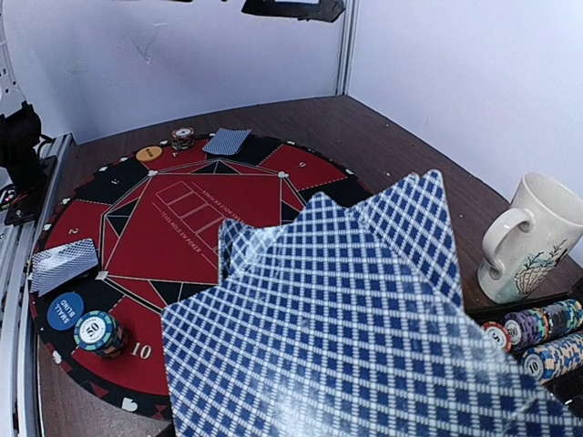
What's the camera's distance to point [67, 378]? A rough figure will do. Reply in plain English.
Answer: The distance from the camera to point [67, 378] is 21 cm.
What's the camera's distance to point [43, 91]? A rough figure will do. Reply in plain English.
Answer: The distance from the camera to point [43, 91] is 48 cm.
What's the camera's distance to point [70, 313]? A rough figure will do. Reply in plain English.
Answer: The distance from the camera to point [70, 313] is 25 cm.
